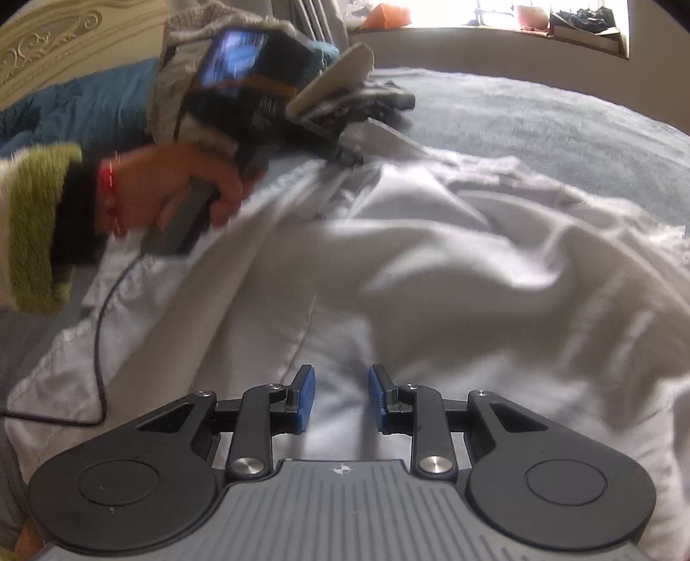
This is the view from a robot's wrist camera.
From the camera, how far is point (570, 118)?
Its depth is about 0.377 meters.

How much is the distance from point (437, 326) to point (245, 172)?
About 0.164 meters.

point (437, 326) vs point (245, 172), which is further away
Point (245, 172) is the farther one.

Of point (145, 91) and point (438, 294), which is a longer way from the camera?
It would be point (145, 91).

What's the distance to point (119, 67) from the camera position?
Roughly 0.607 meters.

